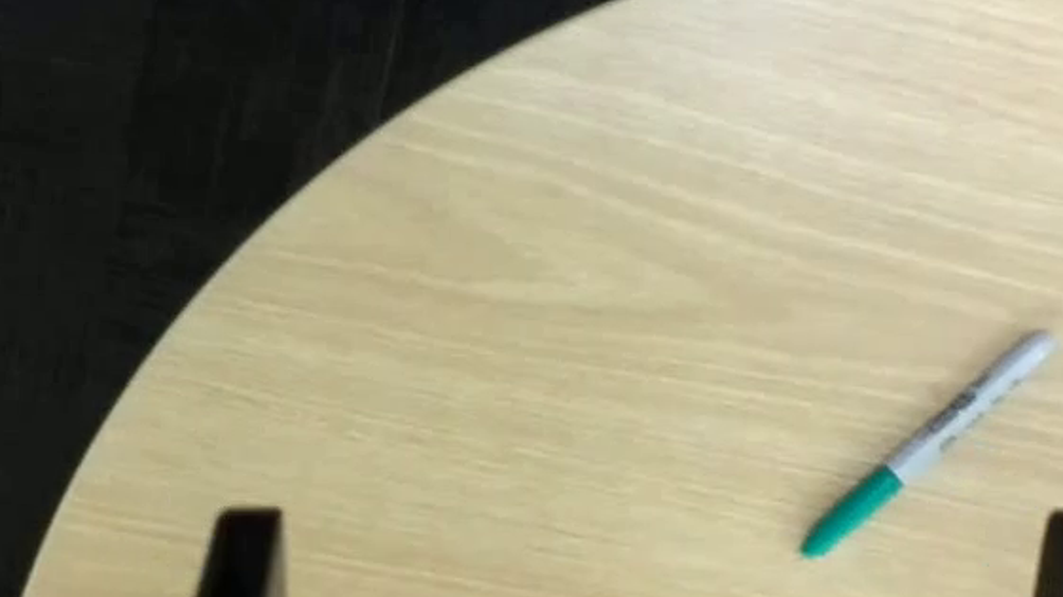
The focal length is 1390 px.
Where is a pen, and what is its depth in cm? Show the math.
Pixel: (1027, 355)
Edge pixels: (804, 554), (1051, 335)
Size in pixels = √((1051 - 804)² + (554 - 335)²) = 330 px
True size ≈ 13.6 cm
Depth = focal length × true size / size in pixels = 1390 × 13.6 / 330 = 57.3 cm
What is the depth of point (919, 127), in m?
0.574
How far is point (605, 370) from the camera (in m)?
0.605
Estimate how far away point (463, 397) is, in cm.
61.5
